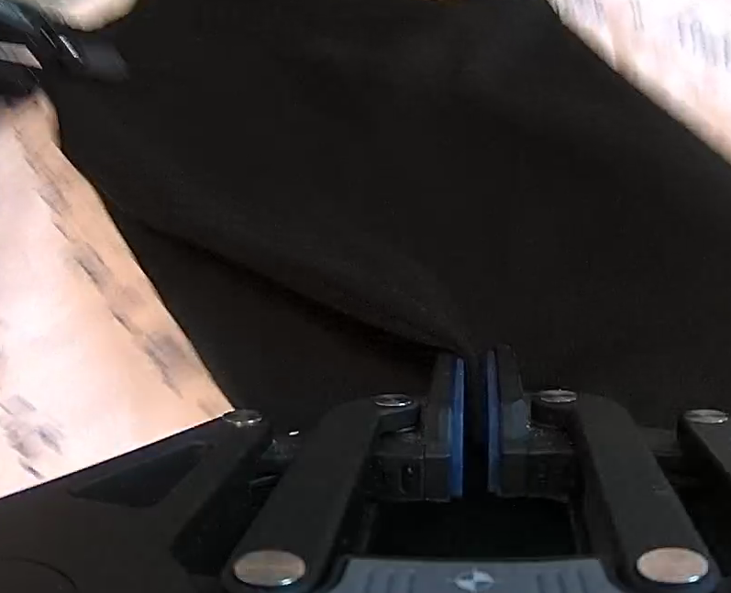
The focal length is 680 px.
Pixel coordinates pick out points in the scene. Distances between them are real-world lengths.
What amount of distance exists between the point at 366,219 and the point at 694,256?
110 millimetres

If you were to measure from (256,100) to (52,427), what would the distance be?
0.549ft

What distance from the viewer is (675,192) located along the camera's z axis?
0.193 metres

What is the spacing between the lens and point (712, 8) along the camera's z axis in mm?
273

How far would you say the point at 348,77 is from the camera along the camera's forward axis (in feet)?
0.936

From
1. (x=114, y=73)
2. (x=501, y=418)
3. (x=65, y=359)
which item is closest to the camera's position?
(x=501, y=418)

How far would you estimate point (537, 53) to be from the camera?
263 millimetres

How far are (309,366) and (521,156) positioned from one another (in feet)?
0.328

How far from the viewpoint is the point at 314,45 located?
1.019 ft

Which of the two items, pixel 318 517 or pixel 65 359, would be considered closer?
pixel 318 517

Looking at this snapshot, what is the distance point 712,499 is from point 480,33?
24.5 cm

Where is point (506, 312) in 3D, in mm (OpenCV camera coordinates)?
(41, 5, 197)

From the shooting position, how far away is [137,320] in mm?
276

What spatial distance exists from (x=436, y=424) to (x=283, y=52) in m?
0.259

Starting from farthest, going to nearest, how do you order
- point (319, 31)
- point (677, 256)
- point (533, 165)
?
1. point (319, 31)
2. point (533, 165)
3. point (677, 256)

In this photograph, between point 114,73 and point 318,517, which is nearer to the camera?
point 318,517

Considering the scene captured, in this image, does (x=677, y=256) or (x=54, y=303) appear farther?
(x=54, y=303)

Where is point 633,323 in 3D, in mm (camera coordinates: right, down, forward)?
(74, 9, 180)

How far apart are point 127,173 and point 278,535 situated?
278 millimetres

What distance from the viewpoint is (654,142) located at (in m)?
0.208

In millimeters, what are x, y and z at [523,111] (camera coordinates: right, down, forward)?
(56, -67, 236)

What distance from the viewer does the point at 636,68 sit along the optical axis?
263 mm

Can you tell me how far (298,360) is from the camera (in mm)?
212
